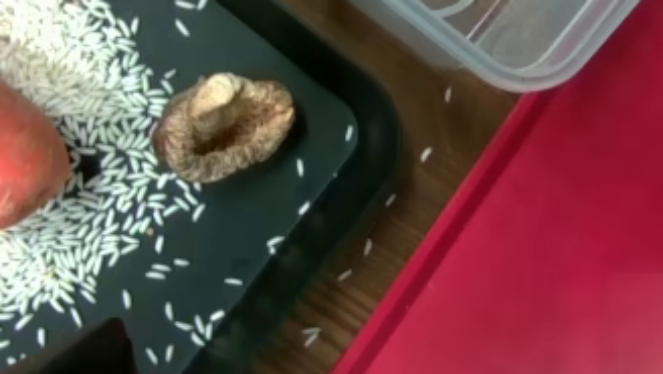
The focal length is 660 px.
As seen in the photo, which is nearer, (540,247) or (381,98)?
(381,98)

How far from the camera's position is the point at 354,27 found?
9.91 inches

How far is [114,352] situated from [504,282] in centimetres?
19.3

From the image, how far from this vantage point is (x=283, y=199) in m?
0.26

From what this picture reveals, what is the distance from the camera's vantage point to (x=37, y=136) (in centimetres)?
22.0

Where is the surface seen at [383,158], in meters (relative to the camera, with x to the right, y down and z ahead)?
(0.020, -0.011, 0.251)

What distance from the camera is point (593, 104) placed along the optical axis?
0.846ft

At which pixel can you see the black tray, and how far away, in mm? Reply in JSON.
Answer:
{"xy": [326, 191], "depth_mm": 256}

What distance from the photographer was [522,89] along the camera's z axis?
0.16m

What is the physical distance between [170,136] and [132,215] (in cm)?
4.6

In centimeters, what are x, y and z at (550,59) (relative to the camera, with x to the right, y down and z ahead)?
(5.7, -3.3, 16.2)

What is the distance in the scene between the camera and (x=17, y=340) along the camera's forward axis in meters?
0.26

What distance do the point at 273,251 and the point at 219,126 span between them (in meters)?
0.06

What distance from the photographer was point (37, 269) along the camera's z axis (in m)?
0.25

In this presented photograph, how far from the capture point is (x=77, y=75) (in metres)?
0.25

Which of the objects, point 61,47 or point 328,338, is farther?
point 328,338

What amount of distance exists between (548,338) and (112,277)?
170mm
